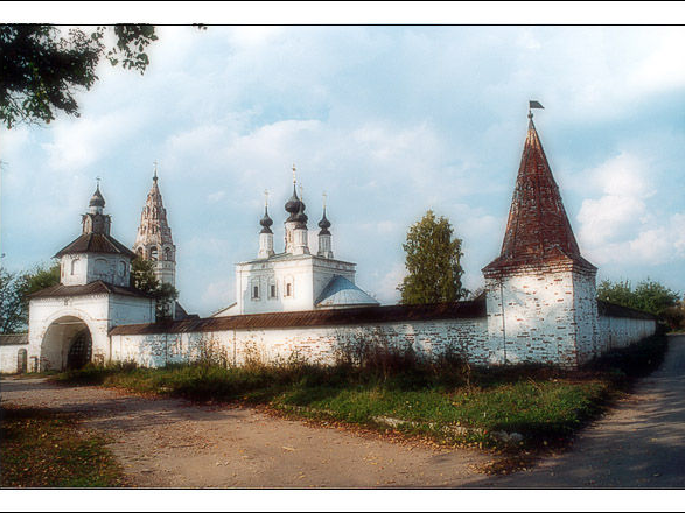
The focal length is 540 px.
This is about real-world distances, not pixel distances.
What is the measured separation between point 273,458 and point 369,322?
19.2 ft

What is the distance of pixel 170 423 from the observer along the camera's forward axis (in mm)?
8182

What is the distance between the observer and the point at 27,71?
6.74 metres

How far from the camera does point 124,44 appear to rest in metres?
6.76

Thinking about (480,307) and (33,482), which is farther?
(480,307)

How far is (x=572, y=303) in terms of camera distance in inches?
358

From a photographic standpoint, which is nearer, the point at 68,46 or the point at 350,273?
the point at 68,46

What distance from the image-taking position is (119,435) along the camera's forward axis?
729cm

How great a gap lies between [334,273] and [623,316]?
71.5ft

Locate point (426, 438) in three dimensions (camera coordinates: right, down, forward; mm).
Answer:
(971, 2110, 6257)

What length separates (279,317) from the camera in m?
12.8

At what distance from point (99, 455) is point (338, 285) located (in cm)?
2526

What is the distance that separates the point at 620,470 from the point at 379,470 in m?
2.16

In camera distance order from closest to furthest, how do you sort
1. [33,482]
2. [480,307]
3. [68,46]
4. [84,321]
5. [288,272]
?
[33,482] → [68,46] → [480,307] → [84,321] → [288,272]

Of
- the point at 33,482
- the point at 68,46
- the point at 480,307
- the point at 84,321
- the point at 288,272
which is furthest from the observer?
the point at 288,272

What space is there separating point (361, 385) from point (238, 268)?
84.5 feet

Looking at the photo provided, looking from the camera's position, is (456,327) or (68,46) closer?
(68,46)

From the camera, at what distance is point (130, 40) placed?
6.71m

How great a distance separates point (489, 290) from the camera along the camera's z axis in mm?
10005

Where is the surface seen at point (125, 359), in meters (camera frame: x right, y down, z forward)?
(-6.56, 3.12, 16.37)

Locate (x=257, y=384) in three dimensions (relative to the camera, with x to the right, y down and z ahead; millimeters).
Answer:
(-1668, 2504, 10611)

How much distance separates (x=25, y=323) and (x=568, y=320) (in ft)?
62.5

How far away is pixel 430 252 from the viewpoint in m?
21.9
